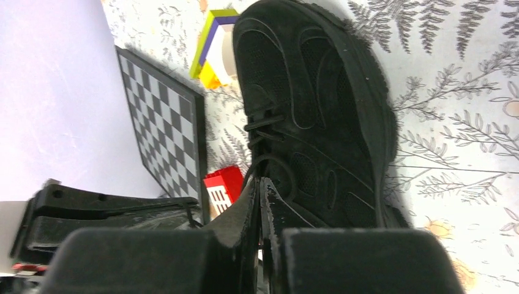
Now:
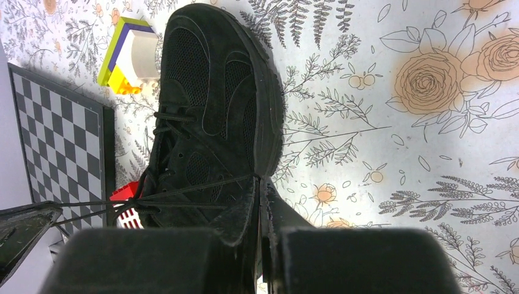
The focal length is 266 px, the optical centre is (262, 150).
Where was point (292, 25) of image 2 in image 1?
[423, 23]
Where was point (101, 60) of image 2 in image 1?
[191, 50]
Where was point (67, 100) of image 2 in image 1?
[163, 85]
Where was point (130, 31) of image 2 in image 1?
[219, 26]
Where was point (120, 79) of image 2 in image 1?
[210, 75]
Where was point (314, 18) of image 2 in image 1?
[462, 15]
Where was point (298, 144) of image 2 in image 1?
[411, 169]
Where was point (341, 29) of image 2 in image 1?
[506, 33]
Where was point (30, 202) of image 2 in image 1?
[140, 163]
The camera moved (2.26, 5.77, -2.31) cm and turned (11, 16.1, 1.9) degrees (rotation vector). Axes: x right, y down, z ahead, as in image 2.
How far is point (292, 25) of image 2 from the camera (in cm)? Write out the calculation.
Same point in image 1: (423, 23)
Lens distortion: small
Corrected for the turn = (423, 23) rotated by (-11, -16.1, -1.9) degrees = (324, 88)
Shift in y = 88 - 25 = 63 px
Pixels from centre = 88 - 150 = -62 px
Depth = (focal length · move down - pixels from centre · move ahead) / shift = (266 · 5.77 - (-62) · (-2.31)) / 63 = (1534.82 - 143.22) / 63 = 1391.6 / 63 = 22.1 cm
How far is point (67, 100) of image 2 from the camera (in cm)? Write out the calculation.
Same point in image 1: (163, 85)
Lens distortion: small
Corrected for the turn = (163, 85) rotated by (-11, -16.1, -1.9) degrees = (68, 137)
Shift in y = 137 - 100 = 37 px
Pixels from centre = 137 - 150 = -13 px
Depth = (focal length · move down - pixels from centre · move ahead) / shift = (266 · 5.77 - (-13) · (-2.31)) / 37 = (1534.82 - 30.03) / 37 = 1504.79 / 37 = 40.7 cm
